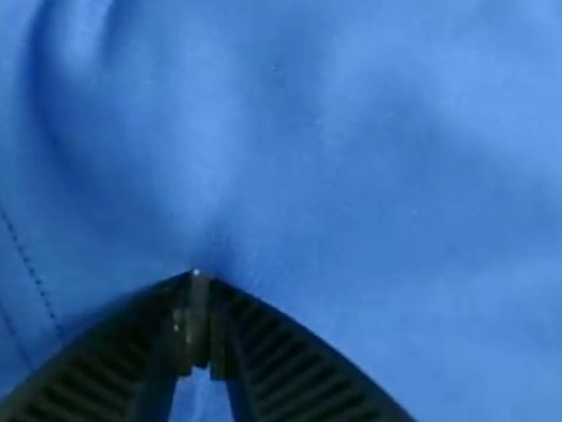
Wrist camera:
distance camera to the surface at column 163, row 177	113 mm
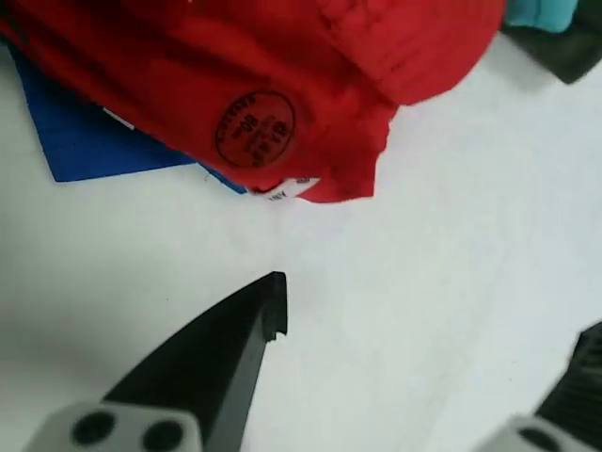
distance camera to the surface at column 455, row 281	199 mm
